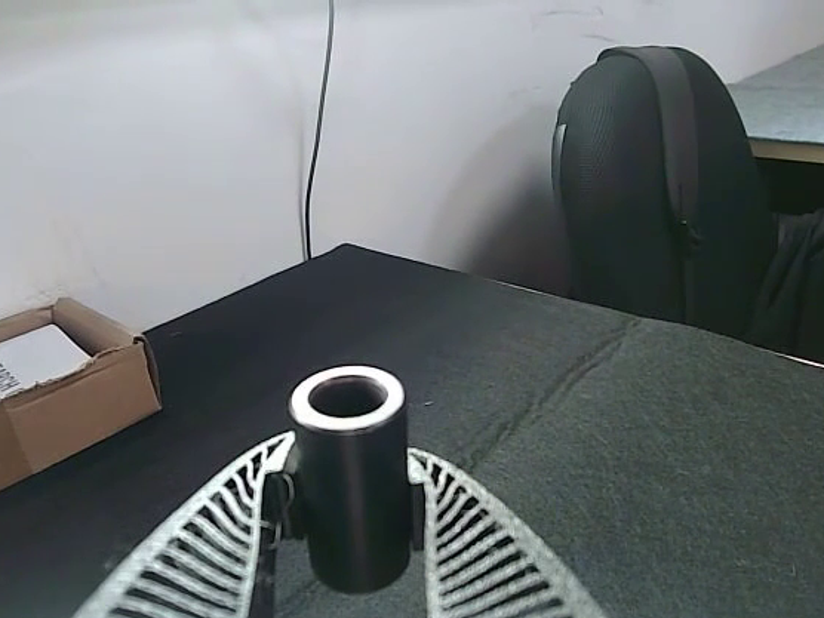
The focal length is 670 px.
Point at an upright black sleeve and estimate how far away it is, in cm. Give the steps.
Pixel: (349, 489)
Edge pixels: (283, 479), (408, 479)
Size in pixels = 408 − 283 = 125 px
True size ≈ 2.2 cm
Distance = focal length × true size / size in pixels = 670 × 2.2 / 125 = 11.8 cm
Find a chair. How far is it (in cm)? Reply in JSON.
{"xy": [660, 177], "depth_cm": 71.1}
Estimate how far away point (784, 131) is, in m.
0.87
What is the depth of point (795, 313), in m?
0.93
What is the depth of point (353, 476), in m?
0.11
